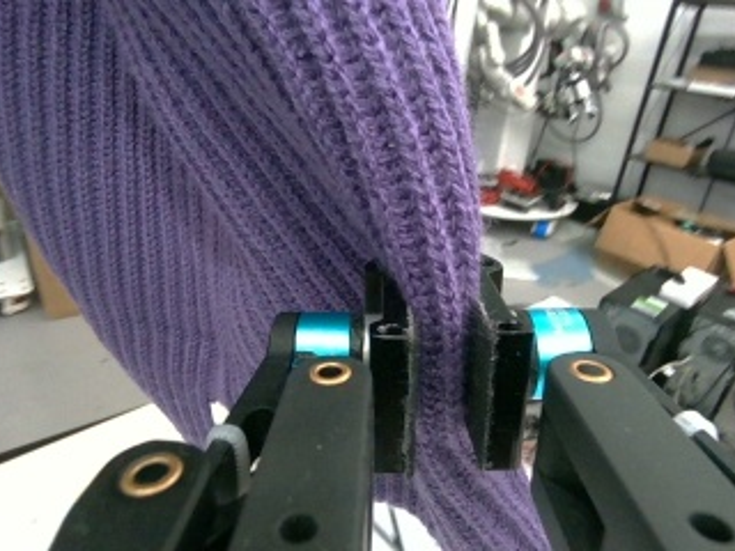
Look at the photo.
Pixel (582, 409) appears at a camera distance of 6.2cm.
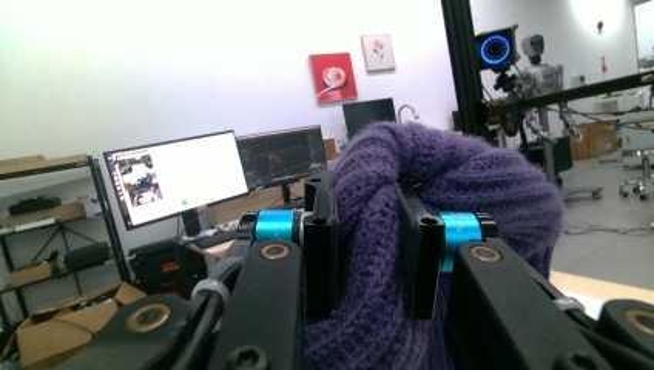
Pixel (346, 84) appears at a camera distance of 363.2cm.
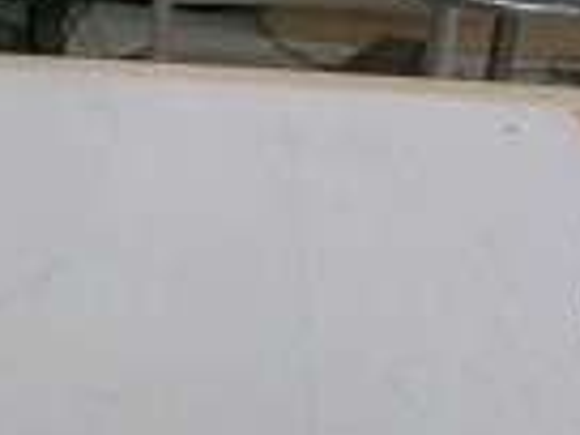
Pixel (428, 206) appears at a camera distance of 33.9cm.
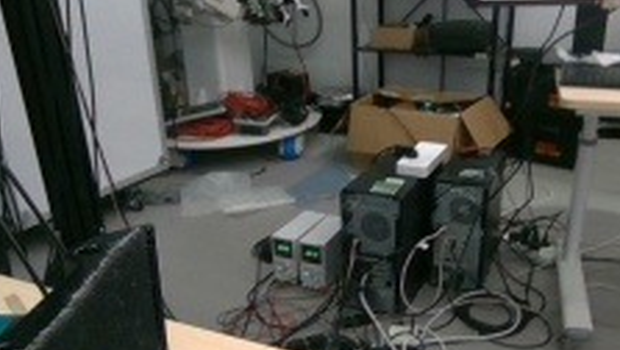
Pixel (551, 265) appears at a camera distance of 185.0cm.
